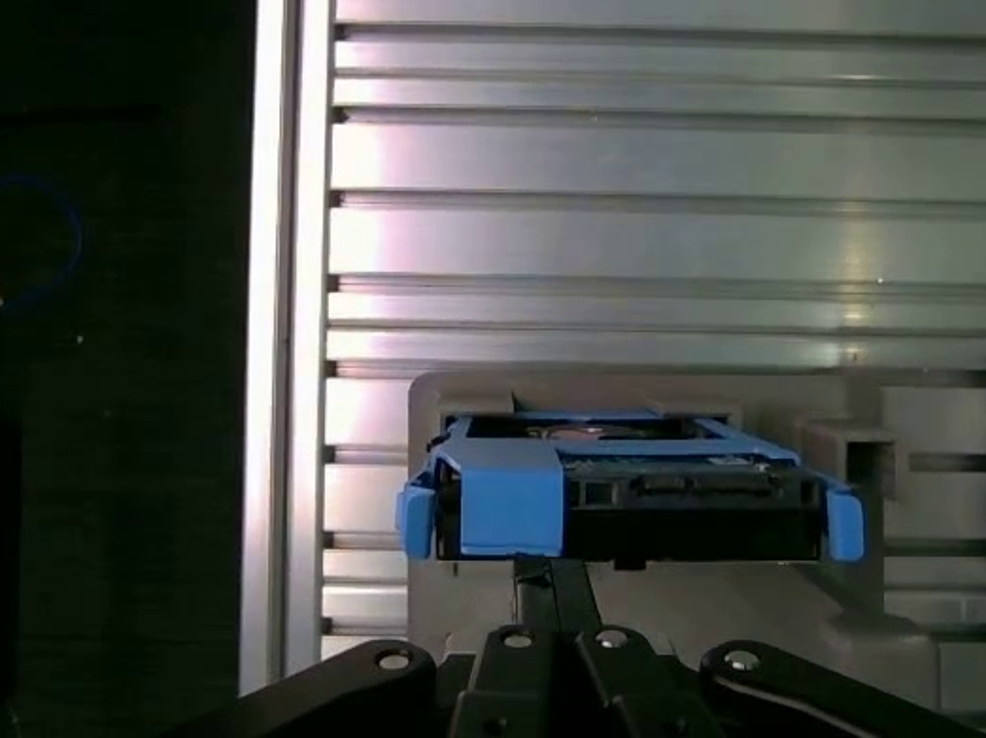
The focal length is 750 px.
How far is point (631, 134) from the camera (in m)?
0.353
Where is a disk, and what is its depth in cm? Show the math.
Position in the image: (629, 484)
Endpoints: (403, 486), (856, 494)
Size in the image = √((856 - 403)² + (494 - 486)²) = 453 px
True size ≈ 11.4 cm
Distance from the camera = focal length · true size / size in the image = 750 · 11.4 / 453 = 18.9 cm
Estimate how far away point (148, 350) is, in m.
1.157
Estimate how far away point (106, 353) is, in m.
1.156
